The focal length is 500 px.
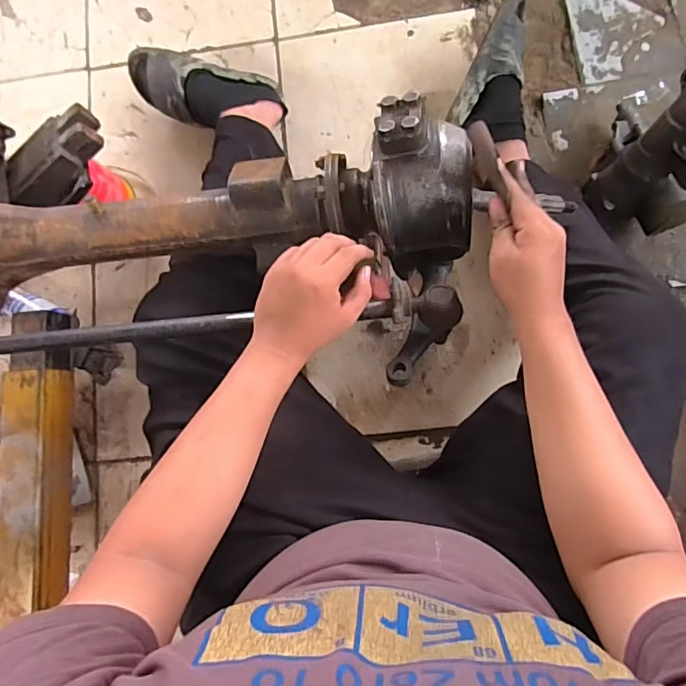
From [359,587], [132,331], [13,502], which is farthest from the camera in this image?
[13,502]

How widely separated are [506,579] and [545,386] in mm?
176

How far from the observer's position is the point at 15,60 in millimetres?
1077

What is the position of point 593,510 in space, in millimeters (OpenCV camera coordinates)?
(230, 152, 445)

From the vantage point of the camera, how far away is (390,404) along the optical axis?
0.896 m

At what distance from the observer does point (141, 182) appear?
40.03 inches

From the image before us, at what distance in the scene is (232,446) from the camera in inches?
19.82

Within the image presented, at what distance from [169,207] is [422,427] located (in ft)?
1.759

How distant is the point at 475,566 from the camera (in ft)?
1.369

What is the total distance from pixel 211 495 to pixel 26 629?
16.3cm

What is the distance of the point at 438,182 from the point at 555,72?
0.551 metres

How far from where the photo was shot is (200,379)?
2.052 ft

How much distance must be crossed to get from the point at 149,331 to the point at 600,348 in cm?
51.8

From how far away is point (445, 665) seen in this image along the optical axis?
0.909 feet

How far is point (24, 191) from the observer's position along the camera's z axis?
2.698ft

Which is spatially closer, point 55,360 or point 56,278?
point 55,360

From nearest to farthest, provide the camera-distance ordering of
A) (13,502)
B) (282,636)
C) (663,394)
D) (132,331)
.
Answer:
(282,636)
(663,394)
(132,331)
(13,502)

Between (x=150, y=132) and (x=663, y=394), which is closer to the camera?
(x=663, y=394)

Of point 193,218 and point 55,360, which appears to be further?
point 55,360

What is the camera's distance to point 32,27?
106.6cm

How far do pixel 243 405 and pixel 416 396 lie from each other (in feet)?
1.473

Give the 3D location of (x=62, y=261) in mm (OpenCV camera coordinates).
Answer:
(-358, -106, 684)

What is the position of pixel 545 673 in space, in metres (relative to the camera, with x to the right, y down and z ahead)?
(0.107, 0.174, 0.262)
